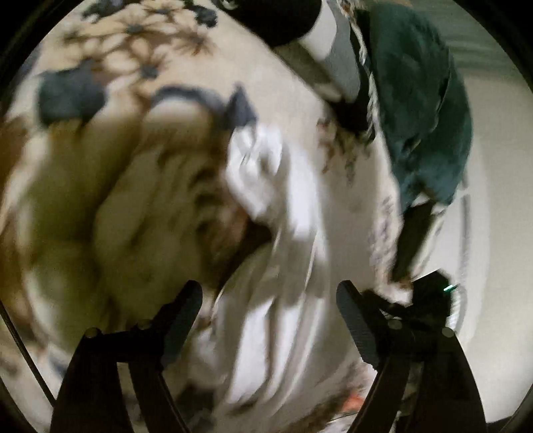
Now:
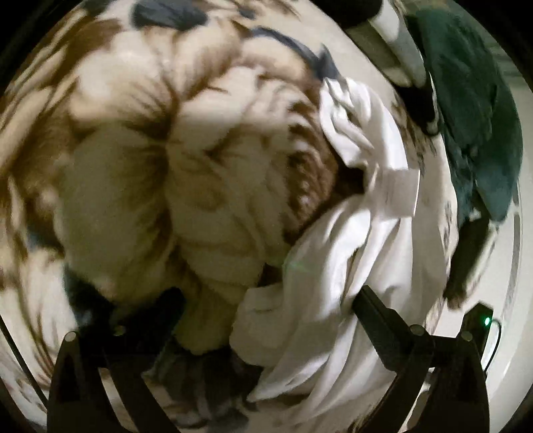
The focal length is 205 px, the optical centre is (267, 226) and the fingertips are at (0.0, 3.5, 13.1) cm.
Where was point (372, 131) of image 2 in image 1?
[280, 183]
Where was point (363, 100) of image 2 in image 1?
[272, 152]
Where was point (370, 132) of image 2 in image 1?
[278, 184]
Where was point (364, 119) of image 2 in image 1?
[272, 171]
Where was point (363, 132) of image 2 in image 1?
[271, 184]
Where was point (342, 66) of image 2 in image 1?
[257, 101]
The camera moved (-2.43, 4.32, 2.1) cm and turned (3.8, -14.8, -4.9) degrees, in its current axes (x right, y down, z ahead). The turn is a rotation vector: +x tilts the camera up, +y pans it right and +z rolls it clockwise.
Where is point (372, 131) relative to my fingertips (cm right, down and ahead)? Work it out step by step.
Match in image 1: (280, 183)
Lens distortion: too large to triangulate
Estimated depth ≈ 11.2 cm
Right of the camera ≈ 7.0 cm
Down from the camera ≈ -6.2 cm
From the fingertips = (right, down, depth) - fingertips = (7.0, -6.2, 11.2) - (0.0, 3.5, 13.1) = (7.0, -9.7, -1.9) cm
Would closing now pinch that exact spot? no
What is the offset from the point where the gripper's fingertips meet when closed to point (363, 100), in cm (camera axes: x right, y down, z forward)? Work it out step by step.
Match in image 1: (272, 152)
Lens distortion: too large to triangulate
Estimated depth ≈ 11.3 cm
Right of the camera ≈ 6.8 cm
Down from the camera ≈ -8.9 cm
From the fingertips = (right, down, depth) - fingertips = (6.8, -8.9, 11.3) - (0.0, 3.5, 13.1) = (6.8, -12.4, -1.8) cm
Would closing now pinch that exact spot? no
